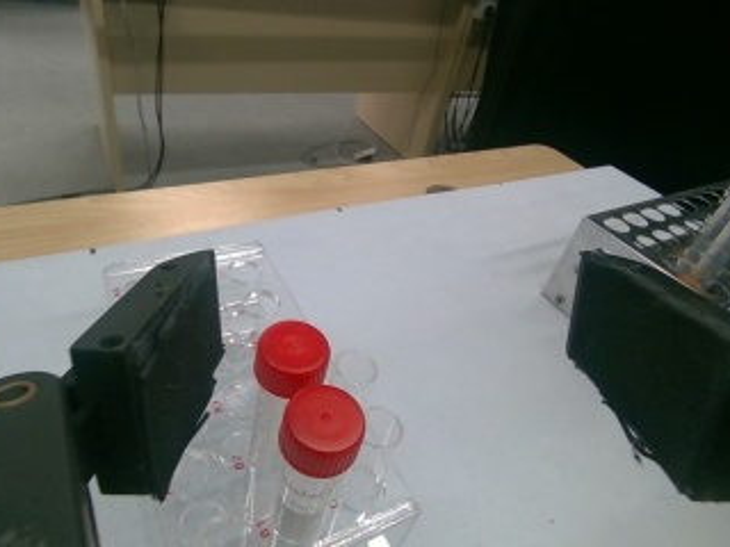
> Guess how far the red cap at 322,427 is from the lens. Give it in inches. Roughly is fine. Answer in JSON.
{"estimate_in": 5}
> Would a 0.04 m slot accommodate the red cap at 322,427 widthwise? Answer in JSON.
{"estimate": true}
